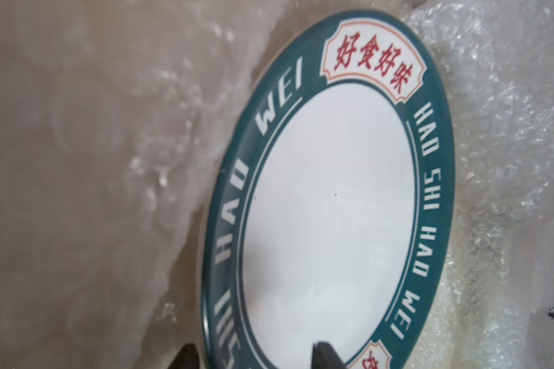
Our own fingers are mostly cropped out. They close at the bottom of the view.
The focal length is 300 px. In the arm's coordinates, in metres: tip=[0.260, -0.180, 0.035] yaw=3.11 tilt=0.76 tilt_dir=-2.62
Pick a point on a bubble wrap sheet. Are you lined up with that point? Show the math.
Bubble wrap sheet: at (43, 67)
Spot straight below the gripper: (230, 341)
Error right in the image ≈ -0.050 m
Error up in the image ≈ 0.081 m
Image right, in the arm's axes = (cos(yaw), sin(yaw)) = (cos(3.11), sin(3.11)) = (-1.000, 0.032)
Image up, in the arm's axes = (-sin(yaw), cos(yaw)) = (-0.032, -1.000)
Move = error right × image right + error up × image up = -0.050 × (-1.000, 0.032) + 0.081 × (-0.032, -1.000) = (0.047, -0.083) m
New position = tip + move = (0.260, -0.180) + (0.047, -0.083) = (0.307, -0.263) m
Length of the move = √(0.047² + (-0.083)²) = 0.095 m
Lined up (within 0.02 m)? 0.095 ≥ 0.02, so no
